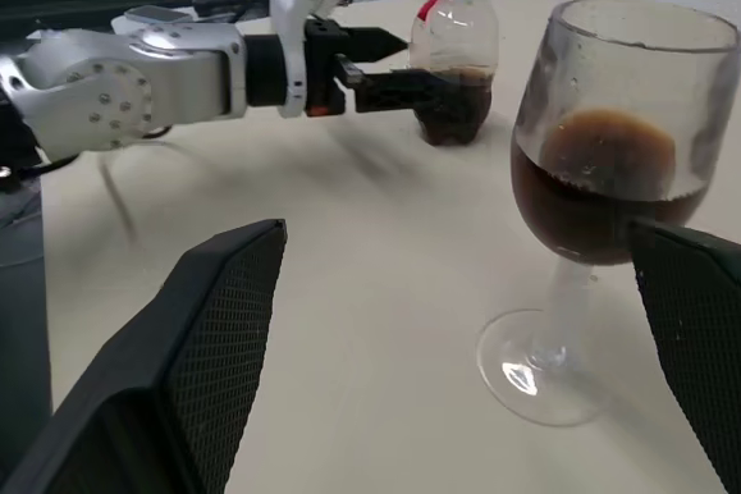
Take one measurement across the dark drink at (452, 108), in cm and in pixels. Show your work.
Physical size: about 6.2 cm
Endpoints: (450, 144), (456, 70)
Apparent size = sqrt((456 - 450)^2 + (144 - 70)^2) = 74 px
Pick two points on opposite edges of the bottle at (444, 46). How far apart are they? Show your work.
Physical size: about 6.8 cm
Endpoints: (410, 46), (497, 46)
Apparent size = 497 - 410 = 87 px
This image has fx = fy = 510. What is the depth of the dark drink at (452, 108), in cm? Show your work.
Distance from the camera = focal length * physical size / apparent size = 510 * 6.2 / 74 = 42.7 cm
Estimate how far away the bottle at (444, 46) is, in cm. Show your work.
Distance from the camera = focal length * physical size / apparent size = 510 * 6.8 / 87 = 39.9 cm
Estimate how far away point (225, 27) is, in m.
0.324
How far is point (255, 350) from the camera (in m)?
0.084
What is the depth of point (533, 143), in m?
0.181
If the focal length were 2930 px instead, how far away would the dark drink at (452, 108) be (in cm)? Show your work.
Distance from the camera = focal length * physical size / apparent size = 2930 * 6.2 / 74 = 245.5 cm
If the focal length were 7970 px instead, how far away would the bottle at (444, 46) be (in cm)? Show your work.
Distance from the camera = focal length * physical size / apparent size = 7970 * 6.8 / 87 = 622.9 cm
